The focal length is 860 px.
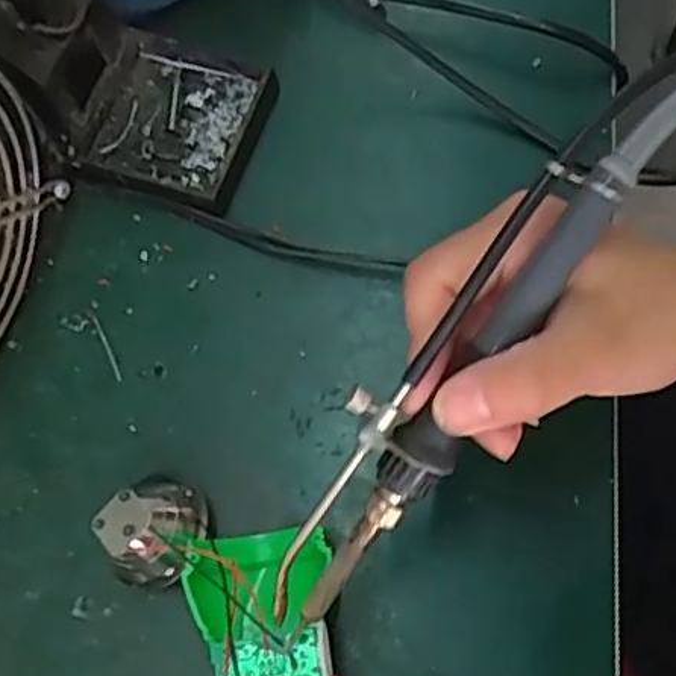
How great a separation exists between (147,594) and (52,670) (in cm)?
4.2

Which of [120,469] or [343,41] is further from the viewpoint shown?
[343,41]

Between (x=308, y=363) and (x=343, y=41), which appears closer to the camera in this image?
(x=308, y=363)

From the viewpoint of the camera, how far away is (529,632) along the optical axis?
32.1cm

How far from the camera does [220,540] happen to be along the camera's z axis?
1.098 feet

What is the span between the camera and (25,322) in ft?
1.227

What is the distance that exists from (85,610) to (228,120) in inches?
8.28

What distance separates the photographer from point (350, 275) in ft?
1.235

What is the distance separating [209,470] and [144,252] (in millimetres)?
100

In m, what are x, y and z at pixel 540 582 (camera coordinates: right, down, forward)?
(0.080, 0.097, 0.327)

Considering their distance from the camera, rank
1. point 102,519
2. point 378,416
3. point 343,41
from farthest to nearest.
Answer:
point 343,41 > point 102,519 > point 378,416

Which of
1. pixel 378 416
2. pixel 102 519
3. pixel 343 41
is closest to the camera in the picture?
pixel 378 416

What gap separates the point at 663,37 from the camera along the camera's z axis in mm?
1059

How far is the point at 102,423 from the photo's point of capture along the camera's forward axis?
1.172 feet

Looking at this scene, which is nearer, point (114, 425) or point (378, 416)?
point (378, 416)

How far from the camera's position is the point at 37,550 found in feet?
1.128

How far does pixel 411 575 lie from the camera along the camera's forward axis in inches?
12.99

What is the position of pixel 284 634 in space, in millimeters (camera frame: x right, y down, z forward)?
(-18, 104, 301)

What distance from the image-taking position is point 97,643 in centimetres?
32.9

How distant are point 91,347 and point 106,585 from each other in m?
0.096

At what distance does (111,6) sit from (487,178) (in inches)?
7.01

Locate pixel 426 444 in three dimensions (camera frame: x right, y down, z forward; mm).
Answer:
(27, 33, 258)

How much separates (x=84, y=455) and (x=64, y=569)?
4.4 cm
